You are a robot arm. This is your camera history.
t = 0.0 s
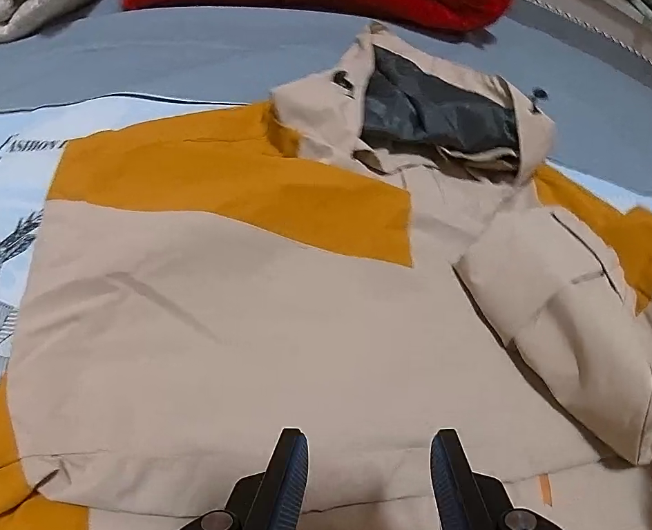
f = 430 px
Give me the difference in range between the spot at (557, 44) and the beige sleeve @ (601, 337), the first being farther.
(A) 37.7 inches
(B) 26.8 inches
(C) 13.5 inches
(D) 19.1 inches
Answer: D
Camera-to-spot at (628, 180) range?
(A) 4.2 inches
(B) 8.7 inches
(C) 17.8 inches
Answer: C
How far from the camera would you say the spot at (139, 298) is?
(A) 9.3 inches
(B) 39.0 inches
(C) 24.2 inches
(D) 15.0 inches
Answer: A
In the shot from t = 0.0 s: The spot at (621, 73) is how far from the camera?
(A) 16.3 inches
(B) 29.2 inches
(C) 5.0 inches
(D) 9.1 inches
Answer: B
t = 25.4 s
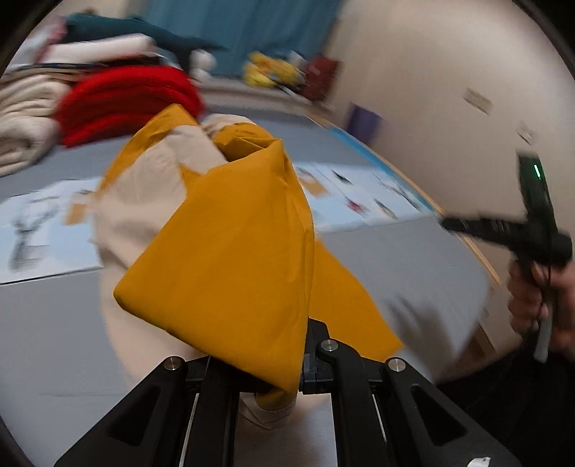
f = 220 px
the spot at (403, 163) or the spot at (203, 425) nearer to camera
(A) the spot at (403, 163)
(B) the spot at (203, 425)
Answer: B
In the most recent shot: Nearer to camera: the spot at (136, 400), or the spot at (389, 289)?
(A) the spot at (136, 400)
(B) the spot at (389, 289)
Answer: A
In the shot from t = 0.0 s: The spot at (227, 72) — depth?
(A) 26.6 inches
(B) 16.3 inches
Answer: B
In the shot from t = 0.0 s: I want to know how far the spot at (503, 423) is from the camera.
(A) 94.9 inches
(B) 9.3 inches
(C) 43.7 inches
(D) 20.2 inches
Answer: B
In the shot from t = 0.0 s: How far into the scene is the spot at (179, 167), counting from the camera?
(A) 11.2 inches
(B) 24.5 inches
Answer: A
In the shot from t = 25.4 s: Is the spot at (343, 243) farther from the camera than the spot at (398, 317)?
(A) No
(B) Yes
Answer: B
